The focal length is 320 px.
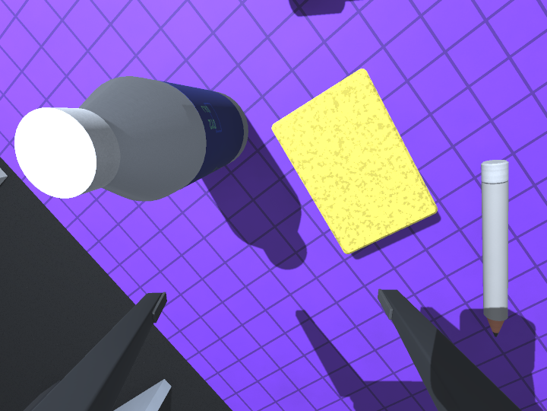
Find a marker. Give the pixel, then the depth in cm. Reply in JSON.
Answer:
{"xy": [495, 241], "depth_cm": 23.3}

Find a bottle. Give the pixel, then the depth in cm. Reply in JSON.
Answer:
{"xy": [131, 140], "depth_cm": 12.5}

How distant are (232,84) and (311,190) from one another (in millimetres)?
101

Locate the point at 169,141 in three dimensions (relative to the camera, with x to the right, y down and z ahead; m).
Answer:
(-0.044, -0.027, 0.139)

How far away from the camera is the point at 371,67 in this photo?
22.9 centimetres

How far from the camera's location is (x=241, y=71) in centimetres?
24.3

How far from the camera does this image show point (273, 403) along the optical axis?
0.324 metres

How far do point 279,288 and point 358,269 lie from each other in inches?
2.78

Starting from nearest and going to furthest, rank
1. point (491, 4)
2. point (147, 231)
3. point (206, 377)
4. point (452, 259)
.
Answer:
1. point (491, 4)
2. point (452, 259)
3. point (147, 231)
4. point (206, 377)

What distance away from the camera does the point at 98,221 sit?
298 mm

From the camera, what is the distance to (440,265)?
260 millimetres

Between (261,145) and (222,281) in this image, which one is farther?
(222,281)

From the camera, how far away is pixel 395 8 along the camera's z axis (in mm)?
217

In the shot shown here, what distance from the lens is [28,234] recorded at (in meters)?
1.414

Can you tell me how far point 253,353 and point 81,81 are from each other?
282 millimetres

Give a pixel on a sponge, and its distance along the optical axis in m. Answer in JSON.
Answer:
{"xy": [355, 164], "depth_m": 0.224}

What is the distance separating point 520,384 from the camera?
10.94 inches

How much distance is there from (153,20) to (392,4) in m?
0.171

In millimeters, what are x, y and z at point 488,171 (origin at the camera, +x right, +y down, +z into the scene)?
(148, -23, 224)

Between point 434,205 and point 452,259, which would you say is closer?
point 434,205
